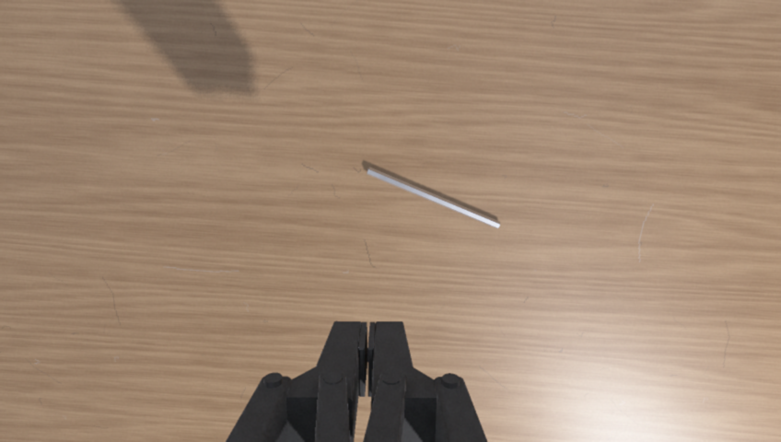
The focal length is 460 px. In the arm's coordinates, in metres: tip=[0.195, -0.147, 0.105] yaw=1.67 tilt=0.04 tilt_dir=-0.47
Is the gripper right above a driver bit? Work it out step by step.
Driver bit: pixel (433, 197)
Going straight down, the gripper lands at: (378, 265)
Error right in the picture ≈ 0.026 m
Error up in the picture ≈ 0.035 m
Picture right, in the arm's axes = (cos(yaw), sin(yaw)) = (cos(1.67), sin(1.67)) = (-0.099, 0.995)
Picture up, in the arm's axes = (-sin(yaw), cos(yaw)) = (-0.995, -0.099)
Move = error right * picture right + error up * picture up = 0.026 * (-0.099, 0.995) + 0.035 * (-0.995, -0.099) = (-0.037, 0.022) m
Goal = tip + move = (0.195, -0.147) + (-0.037, 0.022) = (0.158, -0.125) m
Length of the move = sqrt((-0.037)^2 + 0.022^2) = 0.043 m
Lined up (within 0.02 m)? 0.043 >= 0.02, so no
